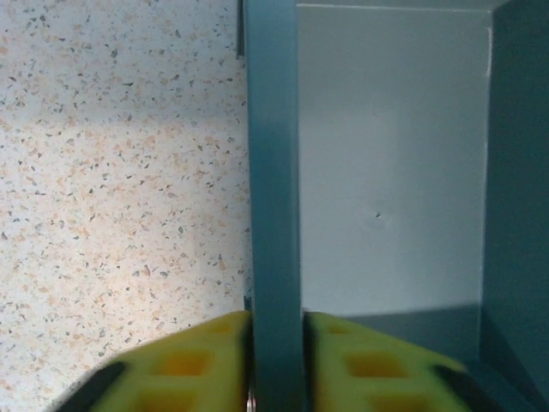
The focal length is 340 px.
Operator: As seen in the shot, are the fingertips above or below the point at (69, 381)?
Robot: above
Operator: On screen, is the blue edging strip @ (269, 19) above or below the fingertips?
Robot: above
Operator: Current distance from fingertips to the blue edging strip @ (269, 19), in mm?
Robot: 76 mm
